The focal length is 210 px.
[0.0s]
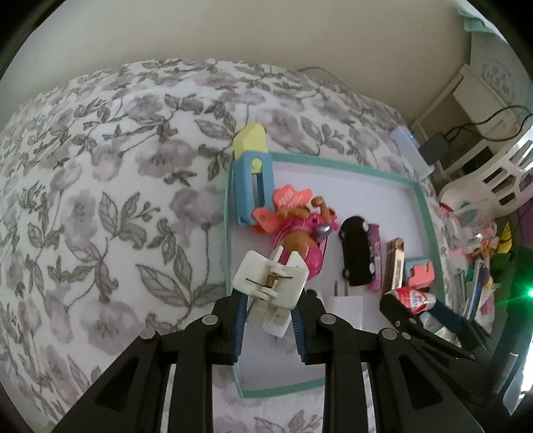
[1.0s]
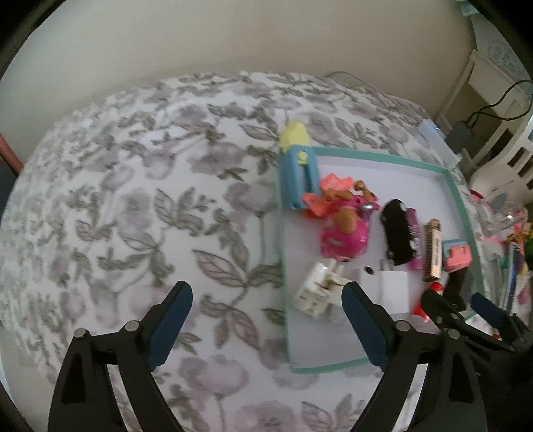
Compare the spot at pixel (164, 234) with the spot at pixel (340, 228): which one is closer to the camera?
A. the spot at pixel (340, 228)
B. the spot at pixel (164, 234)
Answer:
A
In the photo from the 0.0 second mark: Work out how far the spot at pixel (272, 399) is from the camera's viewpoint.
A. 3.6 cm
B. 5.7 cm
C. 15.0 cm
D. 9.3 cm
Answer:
C
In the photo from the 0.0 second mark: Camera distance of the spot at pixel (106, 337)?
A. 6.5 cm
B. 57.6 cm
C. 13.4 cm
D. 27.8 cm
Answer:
C
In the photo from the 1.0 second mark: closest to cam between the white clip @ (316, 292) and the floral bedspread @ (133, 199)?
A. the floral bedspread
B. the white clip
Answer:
B
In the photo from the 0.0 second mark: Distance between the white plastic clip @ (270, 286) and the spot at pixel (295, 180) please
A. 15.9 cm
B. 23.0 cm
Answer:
A
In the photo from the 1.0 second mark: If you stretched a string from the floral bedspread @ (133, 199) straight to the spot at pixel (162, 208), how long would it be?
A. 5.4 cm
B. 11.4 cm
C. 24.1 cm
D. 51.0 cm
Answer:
A
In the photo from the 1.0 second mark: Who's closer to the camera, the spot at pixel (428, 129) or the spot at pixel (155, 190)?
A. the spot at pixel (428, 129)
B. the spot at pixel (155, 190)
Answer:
B
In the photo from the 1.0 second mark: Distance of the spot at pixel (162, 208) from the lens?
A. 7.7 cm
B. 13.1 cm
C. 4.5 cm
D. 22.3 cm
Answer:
D
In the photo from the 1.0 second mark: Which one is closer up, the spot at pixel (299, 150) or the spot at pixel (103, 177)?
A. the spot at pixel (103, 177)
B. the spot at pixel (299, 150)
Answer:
B
